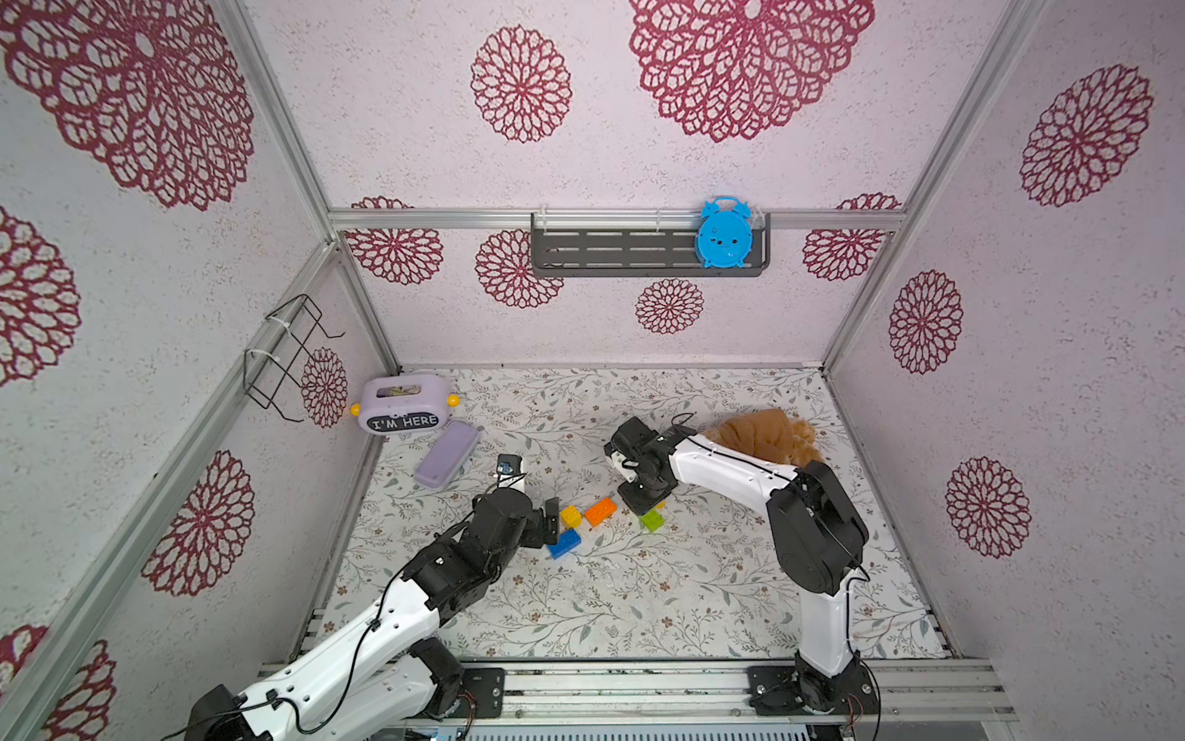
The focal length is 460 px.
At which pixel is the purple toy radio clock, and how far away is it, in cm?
(411, 402), 104.0 cm
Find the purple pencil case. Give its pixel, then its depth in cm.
(441, 462), 101.1 cm
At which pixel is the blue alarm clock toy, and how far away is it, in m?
(723, 234), 0.904 m
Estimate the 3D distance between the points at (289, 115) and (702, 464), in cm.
92.3
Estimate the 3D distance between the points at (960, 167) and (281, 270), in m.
1.26
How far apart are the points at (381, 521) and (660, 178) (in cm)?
89.9
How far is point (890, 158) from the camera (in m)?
0.87
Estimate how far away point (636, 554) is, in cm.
91.0
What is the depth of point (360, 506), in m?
0.99
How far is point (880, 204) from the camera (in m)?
0.95
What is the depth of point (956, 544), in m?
0.86
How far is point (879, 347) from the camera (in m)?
1.08
